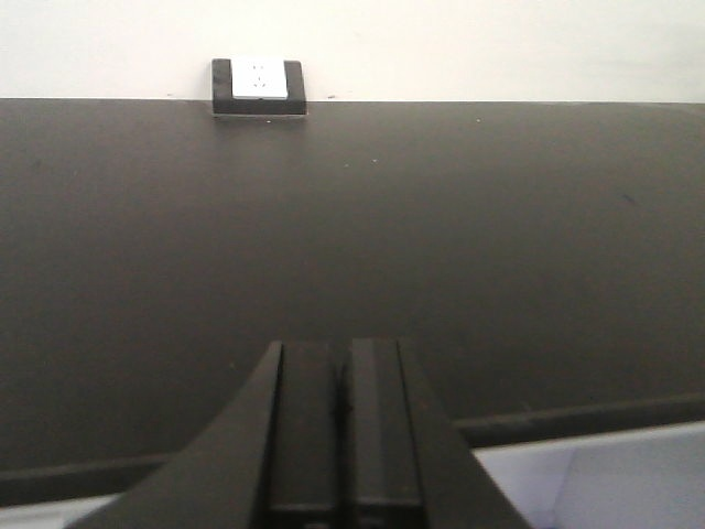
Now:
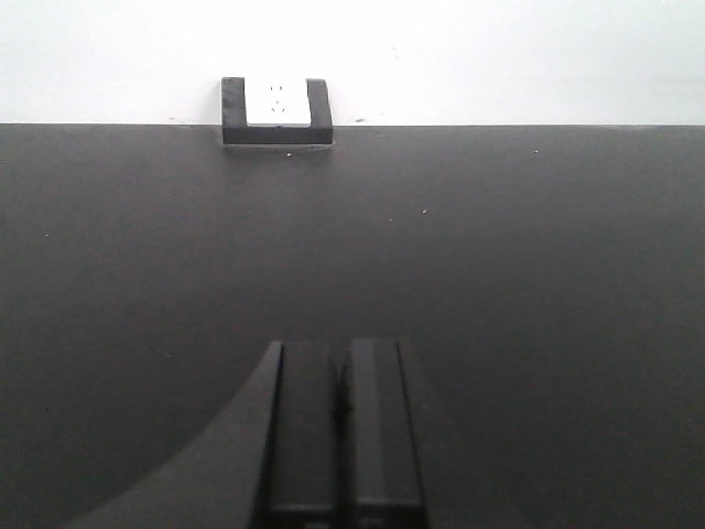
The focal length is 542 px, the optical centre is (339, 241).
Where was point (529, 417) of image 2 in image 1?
[426, 276]
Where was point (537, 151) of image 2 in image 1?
[479, 121]
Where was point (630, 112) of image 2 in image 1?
[567, 91]
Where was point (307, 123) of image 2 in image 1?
[284, 97]
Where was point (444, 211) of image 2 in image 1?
[392, 161]
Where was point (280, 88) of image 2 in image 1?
[261, 67]
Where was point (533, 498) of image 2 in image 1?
[418, 313]
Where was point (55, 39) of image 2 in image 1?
[71, 25]
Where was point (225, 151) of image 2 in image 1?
[215, 120]
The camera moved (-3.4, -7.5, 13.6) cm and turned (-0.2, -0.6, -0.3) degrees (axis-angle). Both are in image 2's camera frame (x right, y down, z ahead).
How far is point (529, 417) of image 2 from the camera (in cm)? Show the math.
In image 1: (426, 276)
Lens distortion: small
With the camera's turn undone = (426, 276) rotated by (0.2, 0.6, 0.3) degrees = (432, 275)
Shift in y = 275 - 417 = -142 px
Pixels from centre = 275 - 241 = 34 px
Depth = (focal length · move down - pixels from centre · move ahead) / shift = (542 · (-7.5) - 34 · 13.6) / (-142) = (-4065 - 462.4) / (-142) = -4527.4 / (-142) = 31.9 cm
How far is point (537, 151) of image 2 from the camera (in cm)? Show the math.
In image 1: (479, 121)
Lens distortion: small
With the camera's turn undone = (479, 121) rotated by (0.2, 0.6, 0.3) degrees = (486, 119)
Shift in x = 486 - 537 = -51 px
Pixels from centre = 486 - 339 = 147 px
Depth = (focal length · move right - pixels from centre · move ahead) / shift = (542 · (-3.4) - 147 · 13.6) / (-51) = (-1842.8 - 1999.2) / (-51) = -3842 / (-51) = 75.3 cm
